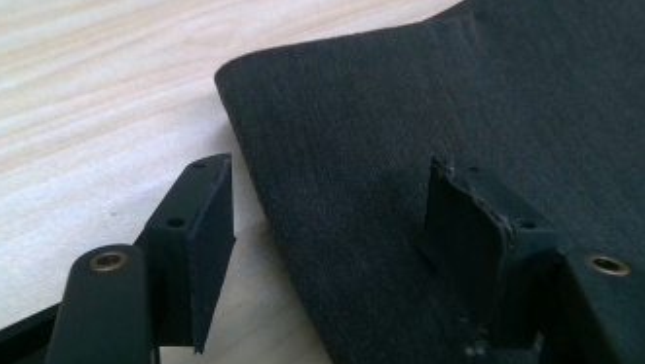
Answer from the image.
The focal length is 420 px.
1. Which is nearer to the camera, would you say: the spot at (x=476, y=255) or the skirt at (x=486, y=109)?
The spot at (x=476, y=255) is closer to the camera.
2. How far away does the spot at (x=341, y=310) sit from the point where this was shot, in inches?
I'd say 3.6 inches.
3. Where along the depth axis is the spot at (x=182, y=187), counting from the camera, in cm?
The spot at (x=182, y=187) sits about 8.2 centimetres away.
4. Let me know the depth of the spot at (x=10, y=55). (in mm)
125 millimetres.
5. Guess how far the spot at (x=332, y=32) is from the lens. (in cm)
It's about 15.6 centimetres away.
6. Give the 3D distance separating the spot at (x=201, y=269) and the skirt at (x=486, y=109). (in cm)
9.9 centimetres
